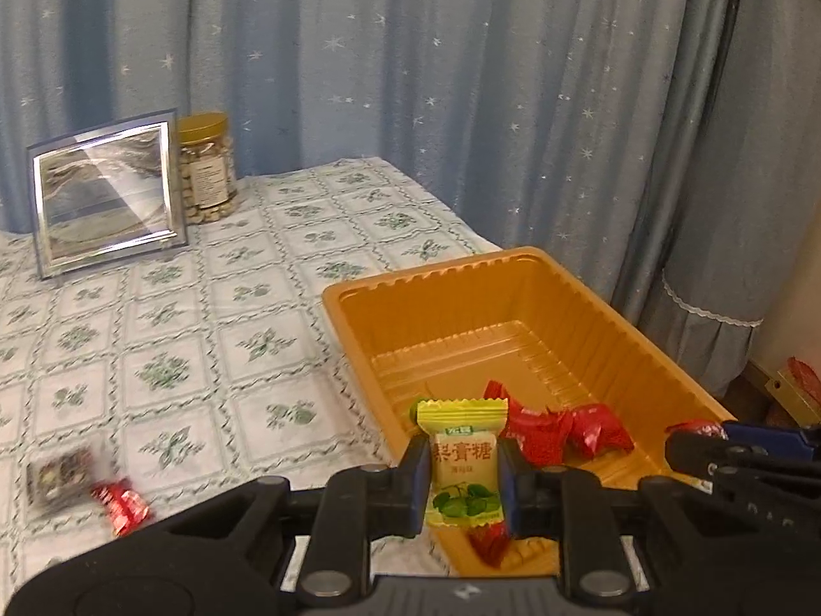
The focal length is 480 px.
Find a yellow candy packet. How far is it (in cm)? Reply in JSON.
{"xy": [463, 430], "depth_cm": 15.0}
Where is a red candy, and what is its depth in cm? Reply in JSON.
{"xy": [127, 508], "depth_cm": 24.0}
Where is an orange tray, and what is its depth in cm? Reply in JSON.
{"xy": [442, 330], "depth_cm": 42.6}
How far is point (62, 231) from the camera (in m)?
0.417
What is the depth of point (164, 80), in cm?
54.0
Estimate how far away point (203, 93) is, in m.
0.604
